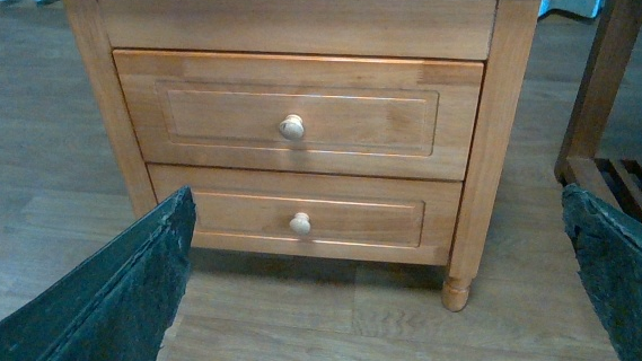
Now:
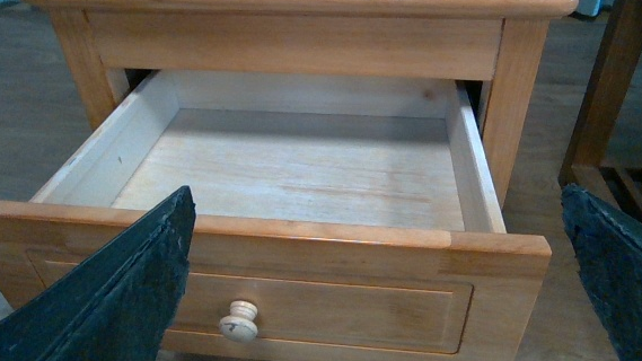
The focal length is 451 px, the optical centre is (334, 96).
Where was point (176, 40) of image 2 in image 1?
[182, 19]
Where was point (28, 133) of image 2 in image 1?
[32, 124]
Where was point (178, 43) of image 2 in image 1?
[184, 22]
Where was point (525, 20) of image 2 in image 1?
[518, 0]
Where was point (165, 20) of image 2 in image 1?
[172, 0]
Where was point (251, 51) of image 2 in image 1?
[254, 30]
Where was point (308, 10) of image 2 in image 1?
out of view
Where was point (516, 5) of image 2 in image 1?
out of view
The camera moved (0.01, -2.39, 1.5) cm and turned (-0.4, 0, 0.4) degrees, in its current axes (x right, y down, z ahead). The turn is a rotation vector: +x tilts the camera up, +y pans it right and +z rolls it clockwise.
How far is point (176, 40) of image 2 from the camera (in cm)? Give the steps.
Match in image 1: (182, 19)
Lens distortion: small
With the camera's turn undone = (182, 19) rotated by (0.4, 0, -0.4) degrees = (181, 17)
Parallax in y = 17 - 40 = -23 px
Pixels from centre = 17 - 96 = -79 px
Depth = (focal length × move down - pixels from centre × move ahead) / parallax = (451 × (-2.39) - (-79) × 1.5) / (-23) = (-1077.89 - (-118.5)) / (-23) = -959.39 / (-23) = 41.7 cm
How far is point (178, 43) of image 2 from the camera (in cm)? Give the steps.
Match in image 1: (184, 22)
Lens distortion: small
With the camera's turn undone = (184, 22) rotated by (0.4, 0, -0.4) degrees = (183, 20)
Parallax in y = 20 - 43 = -23 px
Pixels from centre = 20 - 96 = -76 px
Depth = (focal length × move down - pixels from centre × move ahead) / parallax = (451 × (-2.39) - (-76) × 1.5) / (-23) = (-1077.89 - (-114)) / (-23) = -963.89 / (-23) = 41.9 cm
